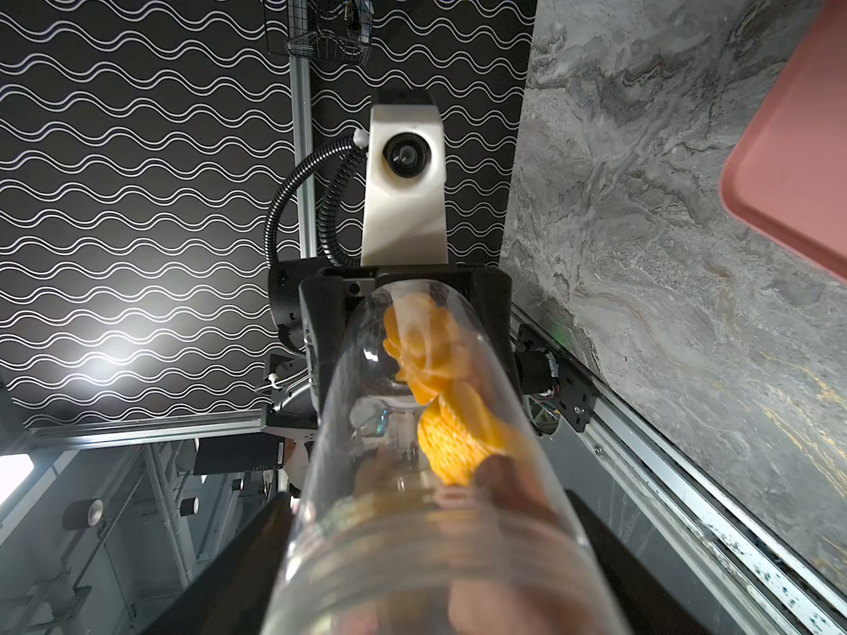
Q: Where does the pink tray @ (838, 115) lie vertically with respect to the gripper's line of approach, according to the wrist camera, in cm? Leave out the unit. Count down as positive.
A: -9.1
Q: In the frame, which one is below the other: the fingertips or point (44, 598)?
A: point (44, 598)
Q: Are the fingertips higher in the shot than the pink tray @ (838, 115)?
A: no
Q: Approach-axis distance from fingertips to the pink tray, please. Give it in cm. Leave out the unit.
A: 20.8
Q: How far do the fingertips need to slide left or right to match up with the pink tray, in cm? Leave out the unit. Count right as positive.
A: 27.6
